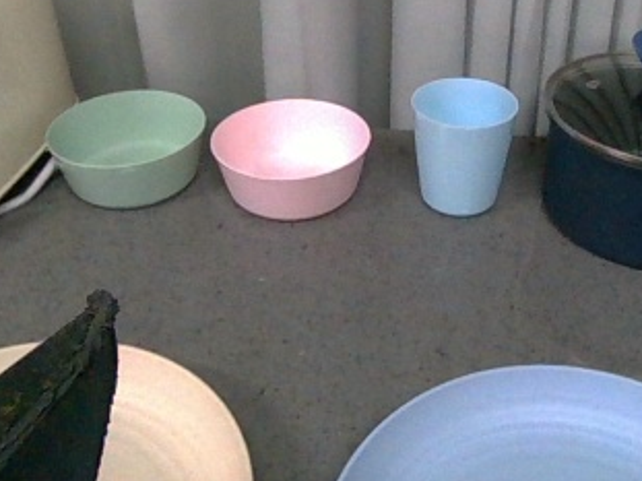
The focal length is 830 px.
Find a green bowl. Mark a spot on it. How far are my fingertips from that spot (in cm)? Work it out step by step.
Where the fingertips would meet: pixel (446, 333), depth ≈ 10.0 cm
Green bowl: pixel (126, 147), depth ≈ 65.8 cm
Ahead = object depth − fingertip depth = 65.8 − 10.0 = 55.8 cm
Right of the fingertips ≈ -21.2 cm
Down from the fingertips ≈ -2.3 cm
Straight-line distance = √(ahead² + right² + down²) = √(55.8² + (-21.2)² + (-2.3)²) = 59.7 cm
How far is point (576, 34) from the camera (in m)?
0.661
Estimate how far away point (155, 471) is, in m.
0.391
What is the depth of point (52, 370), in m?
0.083
